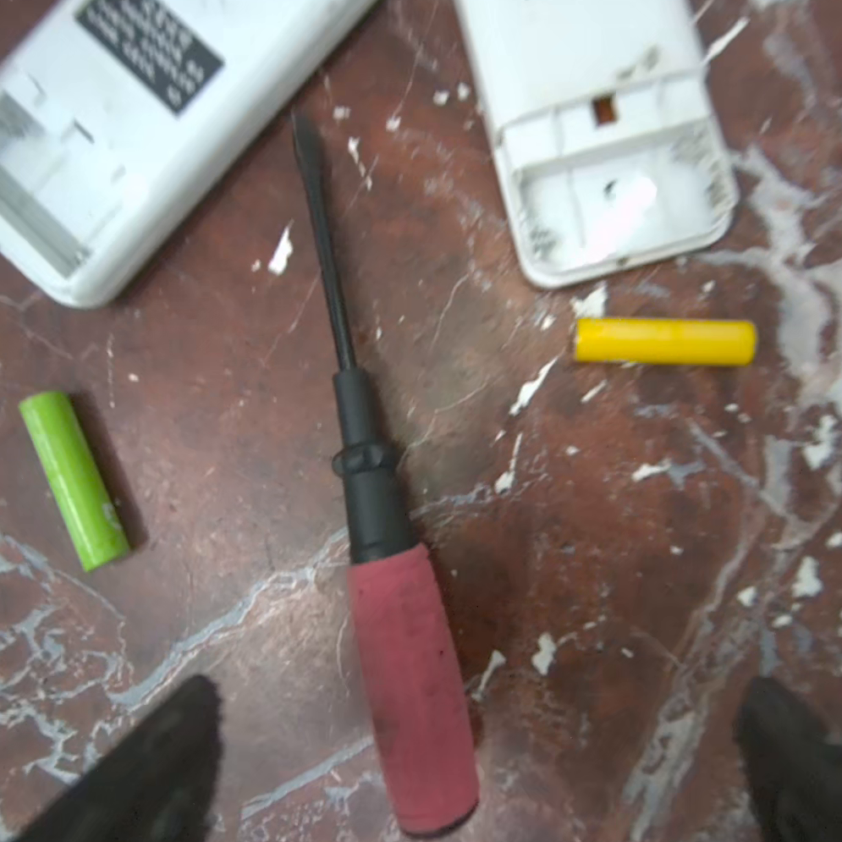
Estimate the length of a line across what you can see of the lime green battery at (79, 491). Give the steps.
Actual span: about 4.3 cm
Edge pixels: (40, 393), (108, 562)
Span in the image = sqrt((108 - 40)^2 + (562 - 393)^2) = 182 px
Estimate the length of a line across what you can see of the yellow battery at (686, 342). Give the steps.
Actual span: about 4.4 cm
Edge pixels: (575, 339), (755, 344)
Span in the image = sqrt((755 - 575)^2 + (344 - 339)^2) = 180 px
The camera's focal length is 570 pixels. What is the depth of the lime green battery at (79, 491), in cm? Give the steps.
Distance from the camera = focal length * actual span / span in the image = 570 * 4.3 / 182 = 13.5 cm
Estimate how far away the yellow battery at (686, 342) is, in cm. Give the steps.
Distance from the camera = focal length * actual span / span in the image = 570 * 4.4 / 180 = 13.9 cm
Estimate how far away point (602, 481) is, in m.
0.146
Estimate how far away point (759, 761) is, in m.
0.088
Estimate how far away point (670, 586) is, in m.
0.144
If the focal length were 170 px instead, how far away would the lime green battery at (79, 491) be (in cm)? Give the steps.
Distance from the camera = focal length * actual span / span in the image = 170 * 4.3 / 182 = 4.0 cm
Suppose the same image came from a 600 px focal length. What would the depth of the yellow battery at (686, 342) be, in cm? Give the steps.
Distance from the camera = focal length * actual span / span in the image = 600 * 4.4 / 180 = 14.7 cm
